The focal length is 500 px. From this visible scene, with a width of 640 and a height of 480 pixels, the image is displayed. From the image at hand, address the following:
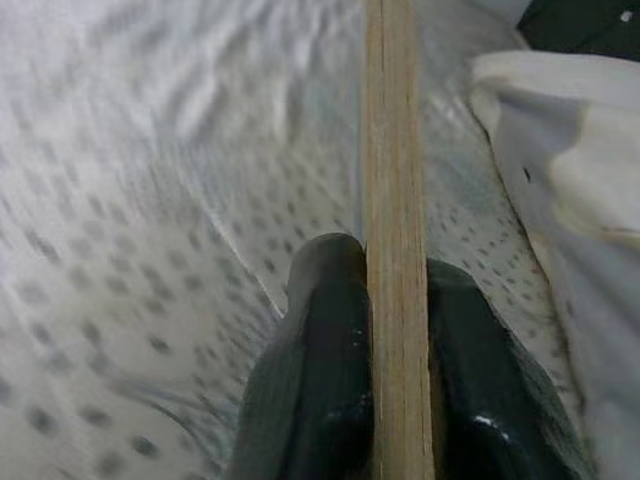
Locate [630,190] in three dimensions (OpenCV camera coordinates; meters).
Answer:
(0.207, -0.033, 0.321)

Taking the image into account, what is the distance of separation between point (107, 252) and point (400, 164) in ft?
0.62

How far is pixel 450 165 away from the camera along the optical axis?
48.4 centimetres

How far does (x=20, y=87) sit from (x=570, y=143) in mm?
388

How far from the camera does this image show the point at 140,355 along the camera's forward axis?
0.20 meters

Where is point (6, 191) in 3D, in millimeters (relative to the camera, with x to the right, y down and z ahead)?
(-143, -22, 236)

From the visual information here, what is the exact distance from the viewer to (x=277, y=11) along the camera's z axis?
22.72 inches

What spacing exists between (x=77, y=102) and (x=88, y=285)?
0.14 meters

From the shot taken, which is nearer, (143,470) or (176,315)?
(143,470)

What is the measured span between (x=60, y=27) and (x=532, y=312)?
391 mm

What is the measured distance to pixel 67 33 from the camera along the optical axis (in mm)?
355

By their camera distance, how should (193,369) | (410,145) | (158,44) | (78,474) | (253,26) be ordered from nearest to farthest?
(410,145)
(78,474)
(193,369)
(158,44)
(253,26)

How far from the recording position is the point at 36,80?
0.994 feet

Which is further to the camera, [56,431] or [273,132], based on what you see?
[273,132]

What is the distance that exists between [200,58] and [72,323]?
10.93 inches

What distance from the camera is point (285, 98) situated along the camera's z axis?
0.43 metres

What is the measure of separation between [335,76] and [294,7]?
16.0 cm

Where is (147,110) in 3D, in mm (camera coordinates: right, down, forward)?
(-111, -83, 329)

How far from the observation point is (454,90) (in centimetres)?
66.9

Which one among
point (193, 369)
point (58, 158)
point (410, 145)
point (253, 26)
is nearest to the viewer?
point (410, 145)

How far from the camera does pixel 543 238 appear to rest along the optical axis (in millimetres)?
389

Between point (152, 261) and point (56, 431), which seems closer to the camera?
point (56, 431)

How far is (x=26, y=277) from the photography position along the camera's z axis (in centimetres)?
20.9
